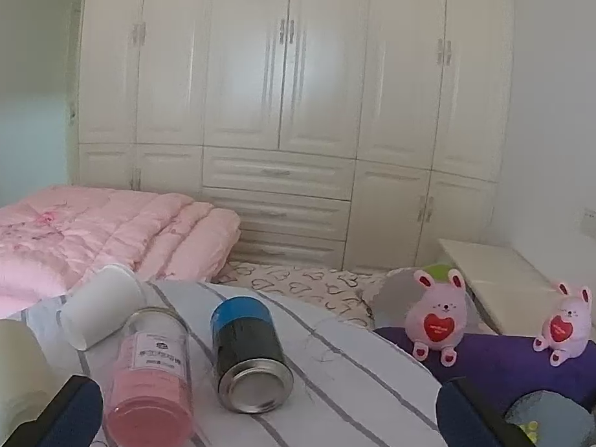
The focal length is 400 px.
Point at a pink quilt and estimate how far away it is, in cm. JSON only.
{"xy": [35, 248], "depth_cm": 104.1}
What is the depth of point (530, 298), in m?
1.180
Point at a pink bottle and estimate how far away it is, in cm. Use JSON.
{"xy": [147, 403], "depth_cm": 27.1}
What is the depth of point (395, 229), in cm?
208.9
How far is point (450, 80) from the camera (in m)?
1.761
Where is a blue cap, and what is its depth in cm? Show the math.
Position in the image: (237, 307)
Edge pixels: (211, 319), (266, 307)
Size in the image = sqrt((266 - 211)**2 + (319 - 307)**2) = 56 px
Real size ~ 5.9 cm
Distance = focal length * real size / size in the image = 400 * 5.9 / 56 = 42.1 cm
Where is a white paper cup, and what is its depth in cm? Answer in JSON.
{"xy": [100, 307], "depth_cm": 41.3}
